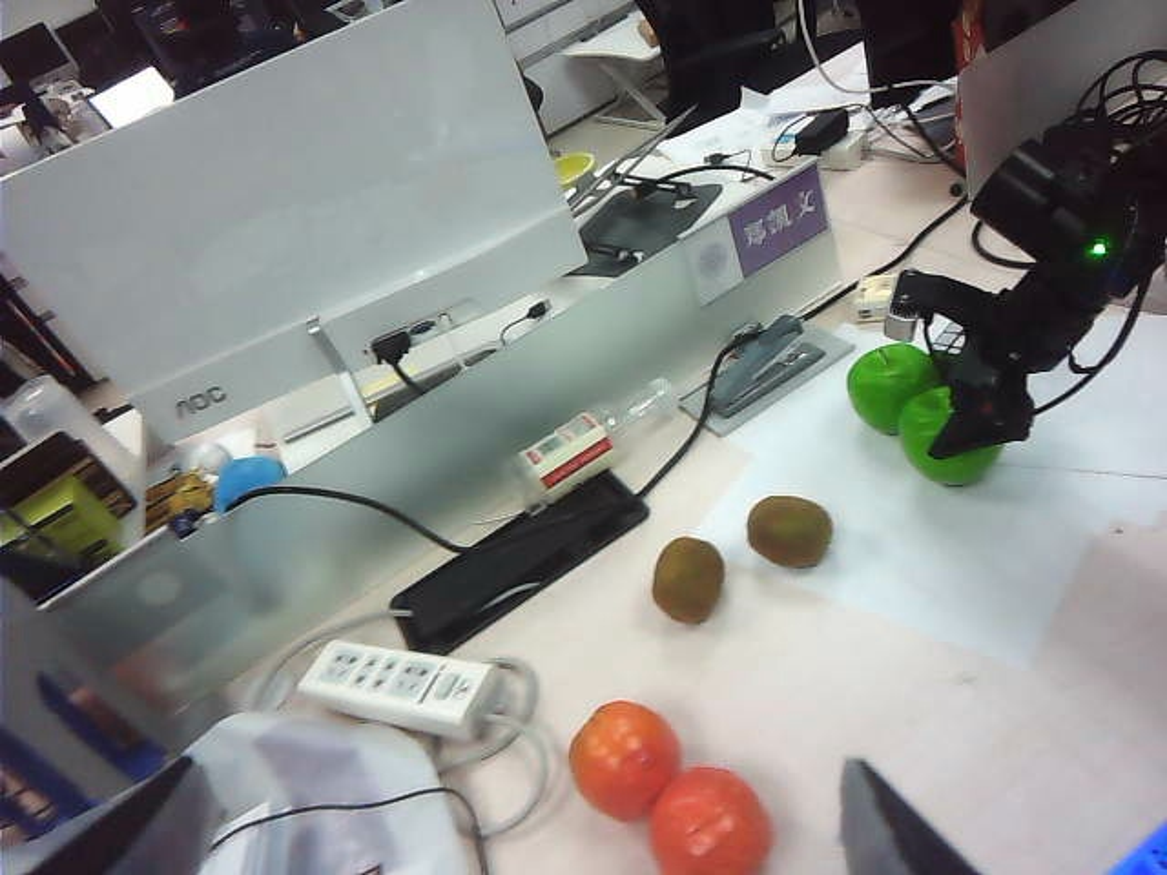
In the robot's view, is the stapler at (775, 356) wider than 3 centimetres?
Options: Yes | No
Yes
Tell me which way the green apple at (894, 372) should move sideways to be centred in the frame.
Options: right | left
left
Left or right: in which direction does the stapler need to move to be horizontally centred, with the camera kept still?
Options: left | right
left
